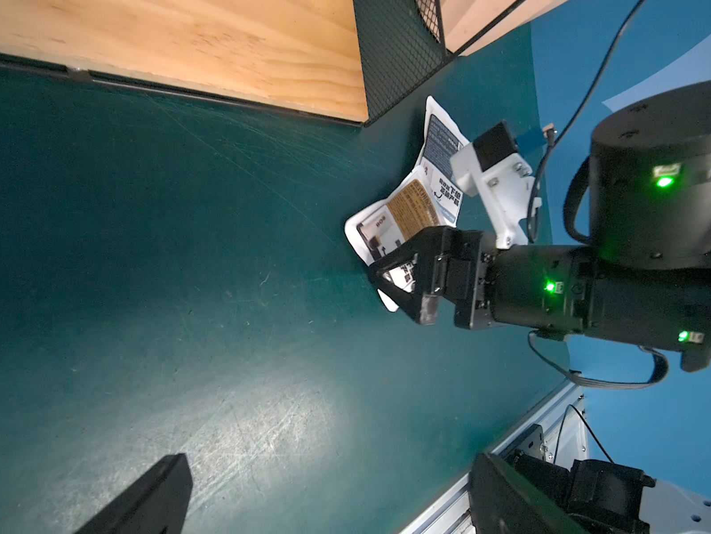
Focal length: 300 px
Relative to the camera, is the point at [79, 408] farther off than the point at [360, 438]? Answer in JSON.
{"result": false}
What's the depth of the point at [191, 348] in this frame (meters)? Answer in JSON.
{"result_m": 0.190}
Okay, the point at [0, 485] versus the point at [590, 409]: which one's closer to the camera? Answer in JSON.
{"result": "point at [0, 485]"}
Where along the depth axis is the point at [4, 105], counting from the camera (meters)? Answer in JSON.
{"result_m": 0.144}
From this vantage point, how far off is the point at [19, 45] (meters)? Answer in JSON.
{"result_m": 0.141}
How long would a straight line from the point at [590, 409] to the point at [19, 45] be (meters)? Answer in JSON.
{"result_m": 0.853}
